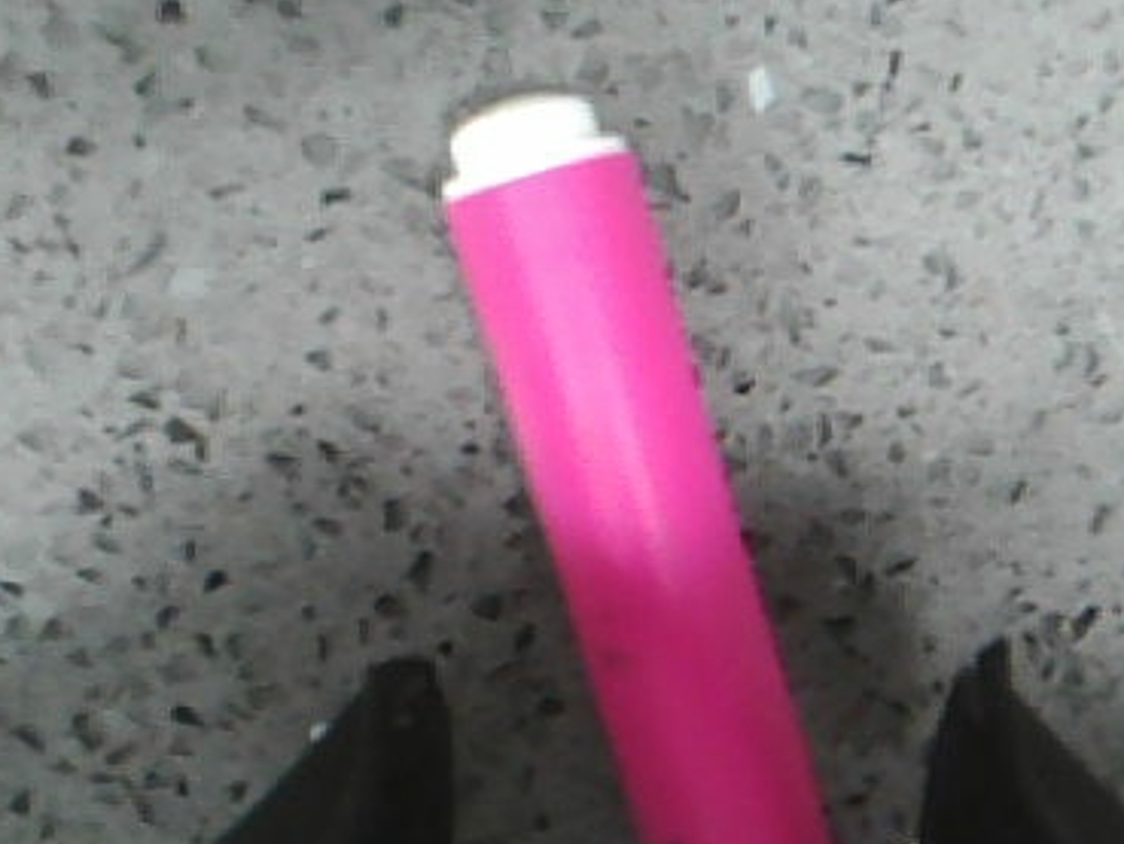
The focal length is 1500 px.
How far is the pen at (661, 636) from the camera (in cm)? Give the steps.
Physical size ≈ 1.5 cm
Opposite edges: (586, 659), (763, 605)
Size in the image = √((763 − 586)² + (659 − 605)²) = 185 px
Depth = focal length × physical size ÷ size in the image = 1500 × 1.5 ÷ 185 = 12.2 cm
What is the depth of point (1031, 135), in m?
0.136
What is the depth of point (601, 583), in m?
0.117
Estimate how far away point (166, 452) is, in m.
0.123
